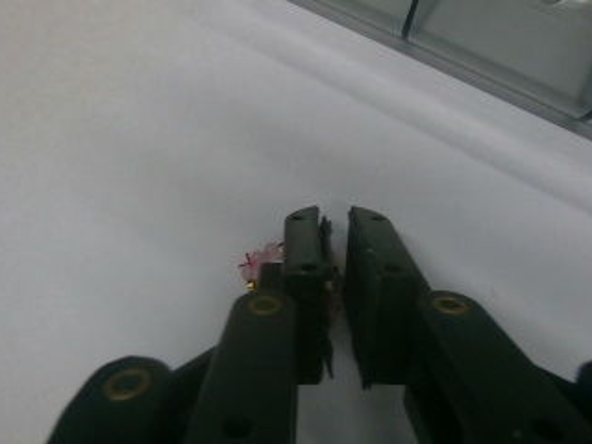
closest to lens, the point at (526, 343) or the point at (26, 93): point at (526, 343)
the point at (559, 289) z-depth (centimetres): 11.1
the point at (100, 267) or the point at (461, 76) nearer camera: point at (100, 267)
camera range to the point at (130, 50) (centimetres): 13.8
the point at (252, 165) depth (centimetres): 12.3
